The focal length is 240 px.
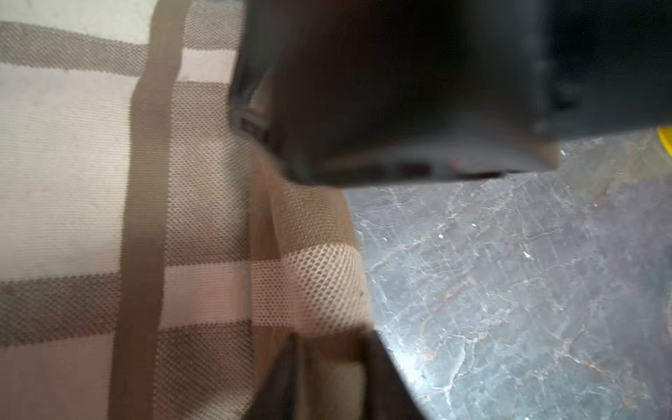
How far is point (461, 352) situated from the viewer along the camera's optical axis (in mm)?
184

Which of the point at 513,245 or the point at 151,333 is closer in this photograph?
the point at 151,333

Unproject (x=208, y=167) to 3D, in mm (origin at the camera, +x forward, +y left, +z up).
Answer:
(146, 78, 23)

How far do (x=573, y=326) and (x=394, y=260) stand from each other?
0.188 meters

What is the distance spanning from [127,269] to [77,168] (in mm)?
59

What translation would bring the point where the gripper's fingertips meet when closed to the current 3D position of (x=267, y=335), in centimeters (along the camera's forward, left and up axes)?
(2.6, 3.4, -1.1)

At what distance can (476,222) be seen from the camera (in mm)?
217

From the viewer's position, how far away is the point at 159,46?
0.523ft

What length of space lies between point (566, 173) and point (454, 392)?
0.838 feet

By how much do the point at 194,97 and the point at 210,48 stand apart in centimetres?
4.1

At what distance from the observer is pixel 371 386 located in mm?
76

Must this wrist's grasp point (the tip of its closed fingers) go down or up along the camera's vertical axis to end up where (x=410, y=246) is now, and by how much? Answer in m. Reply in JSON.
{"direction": "up", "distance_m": 0.021}

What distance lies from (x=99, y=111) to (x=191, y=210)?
77 mm

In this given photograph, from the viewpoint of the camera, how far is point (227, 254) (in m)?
0.140

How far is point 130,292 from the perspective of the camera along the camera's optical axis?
0.125m

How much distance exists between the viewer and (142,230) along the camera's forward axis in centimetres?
13.1

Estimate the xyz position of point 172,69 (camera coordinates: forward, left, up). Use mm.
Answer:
(157, 107, 86)

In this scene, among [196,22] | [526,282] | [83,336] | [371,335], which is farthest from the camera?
[526,282]

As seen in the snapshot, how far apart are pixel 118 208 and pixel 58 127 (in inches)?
2.13

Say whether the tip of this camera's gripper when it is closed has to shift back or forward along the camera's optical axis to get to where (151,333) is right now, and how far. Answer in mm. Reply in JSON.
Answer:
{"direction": "forward", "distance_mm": 30}

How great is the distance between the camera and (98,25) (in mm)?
153

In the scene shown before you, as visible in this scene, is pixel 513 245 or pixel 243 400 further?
pixel 513 245

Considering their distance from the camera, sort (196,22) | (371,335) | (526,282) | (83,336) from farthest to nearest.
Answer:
(526,282)
(196,22)
(83,336)
(371,335)

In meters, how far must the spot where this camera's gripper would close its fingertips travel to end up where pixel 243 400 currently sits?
0.077

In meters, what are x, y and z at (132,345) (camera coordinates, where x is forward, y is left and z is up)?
(0.122, 0.105, -0.067)

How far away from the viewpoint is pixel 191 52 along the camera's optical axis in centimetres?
16.3

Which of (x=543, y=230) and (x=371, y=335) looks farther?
(x=543, y=230)
